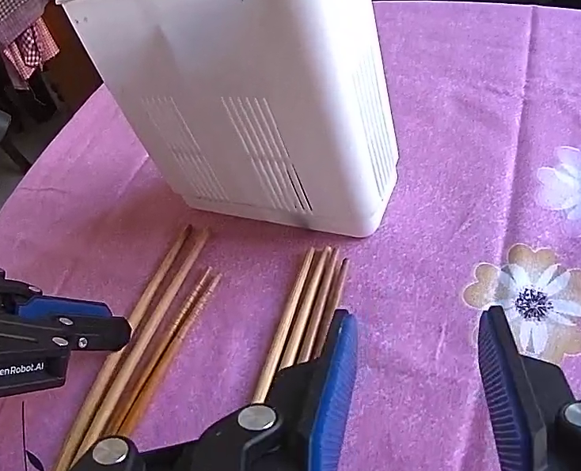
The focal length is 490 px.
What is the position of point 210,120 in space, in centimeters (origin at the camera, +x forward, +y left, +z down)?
(22.1, 3.9, -5.2)

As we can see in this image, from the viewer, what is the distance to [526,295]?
205 mm

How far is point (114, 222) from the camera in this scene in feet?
1.089

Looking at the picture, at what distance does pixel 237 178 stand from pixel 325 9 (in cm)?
11.4

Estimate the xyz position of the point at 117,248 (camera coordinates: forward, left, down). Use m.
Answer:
(0.314, 0.117, 0.010)

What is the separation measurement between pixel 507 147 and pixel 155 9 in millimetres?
206

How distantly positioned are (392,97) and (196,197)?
148 millimetres

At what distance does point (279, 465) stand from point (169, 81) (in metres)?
0.178

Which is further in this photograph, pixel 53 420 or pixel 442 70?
pixel 442 70

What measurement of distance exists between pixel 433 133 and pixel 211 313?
0.170 m

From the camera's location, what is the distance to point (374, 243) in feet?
0.827

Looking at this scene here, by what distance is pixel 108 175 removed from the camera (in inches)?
14.59

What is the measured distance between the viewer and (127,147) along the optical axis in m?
0.387

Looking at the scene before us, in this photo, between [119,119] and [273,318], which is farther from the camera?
[119,119]

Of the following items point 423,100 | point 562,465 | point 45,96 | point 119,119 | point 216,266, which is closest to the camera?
point 562,465

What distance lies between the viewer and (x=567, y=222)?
0.221m

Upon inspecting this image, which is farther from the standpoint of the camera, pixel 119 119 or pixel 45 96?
pixel 45 96

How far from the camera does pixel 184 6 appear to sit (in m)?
0.168

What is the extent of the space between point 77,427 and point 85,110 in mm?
331

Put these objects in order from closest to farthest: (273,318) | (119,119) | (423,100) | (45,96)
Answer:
1. (273,318)
2. (423,100)
3. (119,119)
4. (45,96)

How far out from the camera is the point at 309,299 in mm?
240

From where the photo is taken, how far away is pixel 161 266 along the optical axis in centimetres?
28.5

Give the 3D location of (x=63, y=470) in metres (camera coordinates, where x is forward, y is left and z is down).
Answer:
(0.224, 0.131, 0.126)
